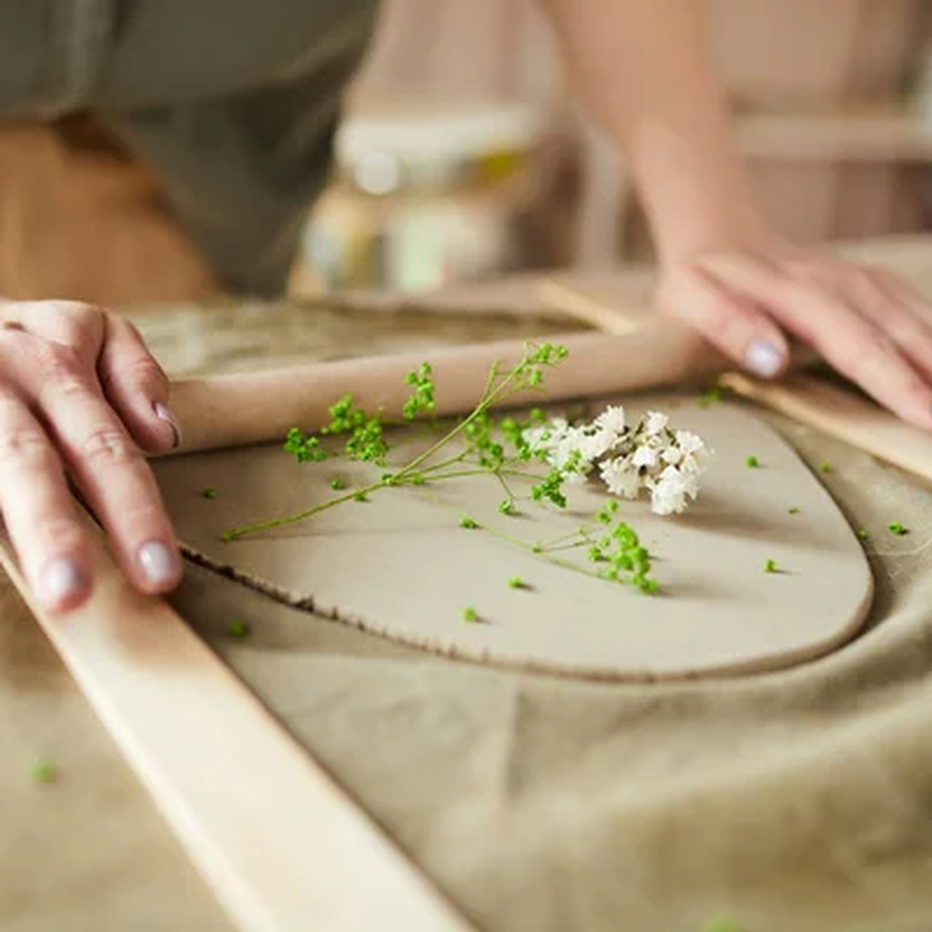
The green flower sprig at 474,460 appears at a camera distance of 590 mm.
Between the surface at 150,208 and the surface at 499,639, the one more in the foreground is the surface at 499,639.
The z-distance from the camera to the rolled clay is 507 mm.
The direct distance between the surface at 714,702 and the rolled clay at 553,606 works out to 53 mm.
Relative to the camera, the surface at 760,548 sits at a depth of 541 mm.
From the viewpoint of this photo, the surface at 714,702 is 478 mm away.
